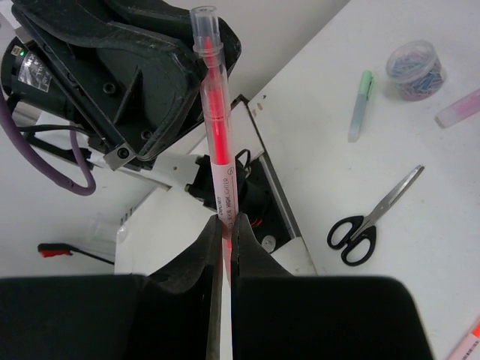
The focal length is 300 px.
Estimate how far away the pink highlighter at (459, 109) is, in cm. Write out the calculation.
True size ≈ 2.2 cm
Opposite edges: (455, 102), (465, 118)
Size in pixels = √((465 - 455)² + (118 - 102)²) = 19 px
Distance from the camera = focal length × true size / size in pixels = 300 × 2.2 / 19 = 34.7 cm
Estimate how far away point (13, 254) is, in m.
1.018
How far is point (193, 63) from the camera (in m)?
0.089
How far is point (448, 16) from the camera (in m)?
0.421
